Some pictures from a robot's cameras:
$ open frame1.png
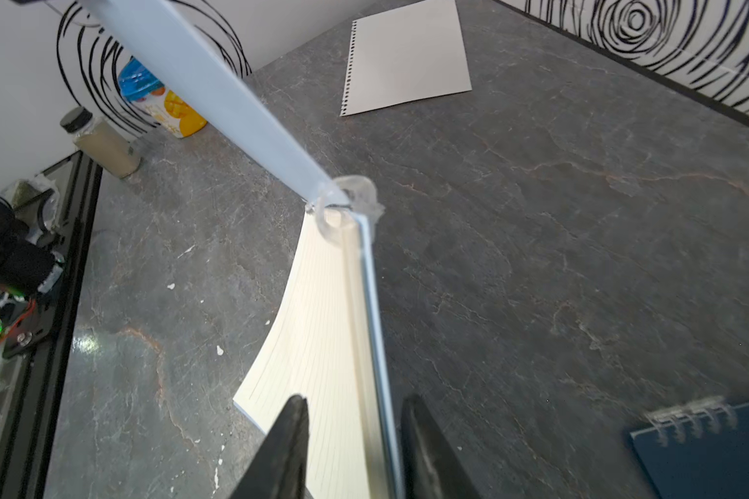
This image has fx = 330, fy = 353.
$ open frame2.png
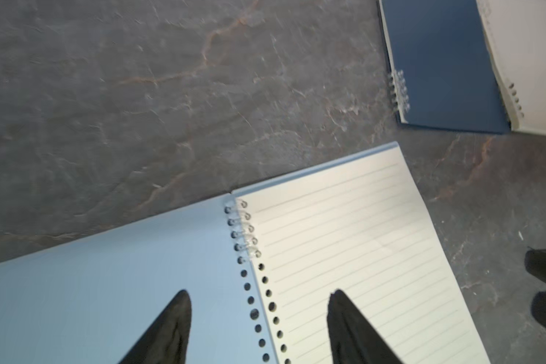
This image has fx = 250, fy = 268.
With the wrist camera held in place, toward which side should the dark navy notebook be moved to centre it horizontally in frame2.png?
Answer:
left
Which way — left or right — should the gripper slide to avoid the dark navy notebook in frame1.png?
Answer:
left
